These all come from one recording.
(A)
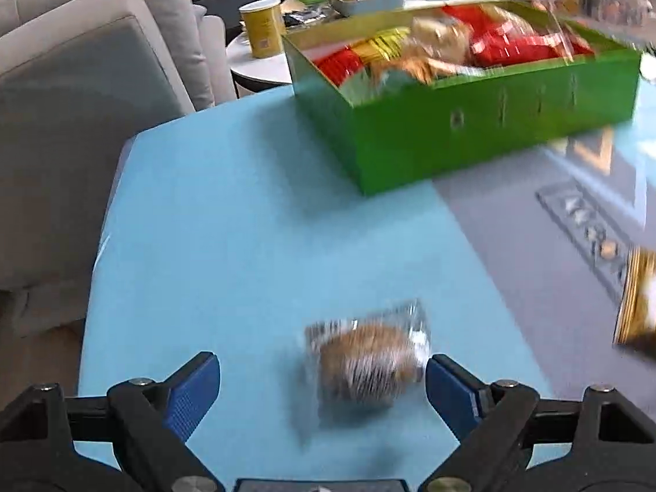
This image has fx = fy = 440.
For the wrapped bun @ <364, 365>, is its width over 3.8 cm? yes
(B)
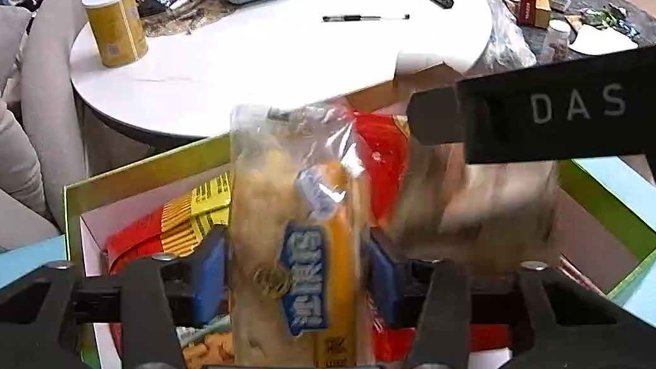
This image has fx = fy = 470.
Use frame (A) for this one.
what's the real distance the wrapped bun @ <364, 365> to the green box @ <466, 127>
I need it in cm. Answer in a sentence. The wrapped bun @ <364, 365> and the green box @ <466, 127> are 18.2 cm apart.
